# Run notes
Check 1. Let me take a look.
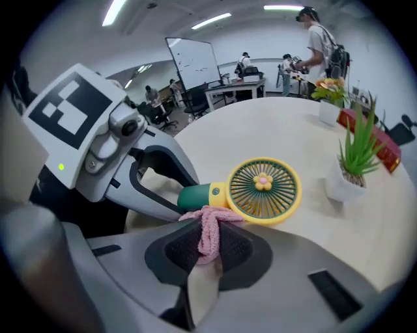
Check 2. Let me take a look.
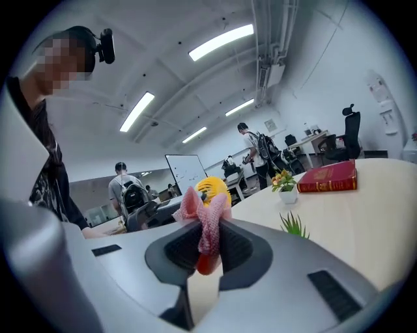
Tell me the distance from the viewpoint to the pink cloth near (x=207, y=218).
approximately 9.3 centimeters

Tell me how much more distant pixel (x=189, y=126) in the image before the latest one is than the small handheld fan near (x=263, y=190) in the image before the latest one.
approximately 28.6 centimeters

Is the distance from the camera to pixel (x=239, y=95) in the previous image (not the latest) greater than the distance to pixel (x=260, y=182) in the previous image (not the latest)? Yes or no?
yes

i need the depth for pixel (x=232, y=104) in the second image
approximately 375.5 centimeters

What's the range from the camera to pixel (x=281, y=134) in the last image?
approximately 391.8 centimeters

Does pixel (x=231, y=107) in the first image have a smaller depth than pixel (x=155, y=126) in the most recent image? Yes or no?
yes

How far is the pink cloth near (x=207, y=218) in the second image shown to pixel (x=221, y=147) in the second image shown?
approximately 488.3 centimeters

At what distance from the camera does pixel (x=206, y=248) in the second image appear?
approximately 8.3 centimeters

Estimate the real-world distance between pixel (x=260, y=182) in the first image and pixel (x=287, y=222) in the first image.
approximately 6.9 centimeters

